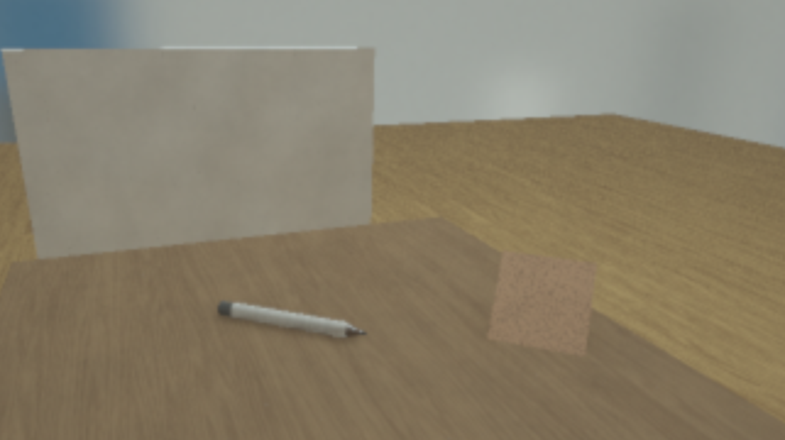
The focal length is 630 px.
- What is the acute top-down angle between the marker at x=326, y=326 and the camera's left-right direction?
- 16 deg
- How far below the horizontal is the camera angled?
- 18 deg
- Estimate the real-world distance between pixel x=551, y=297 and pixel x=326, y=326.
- 186 mm
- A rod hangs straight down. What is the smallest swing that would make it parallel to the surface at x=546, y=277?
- 40 deg
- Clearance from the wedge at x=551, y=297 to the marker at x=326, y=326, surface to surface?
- 100 mm
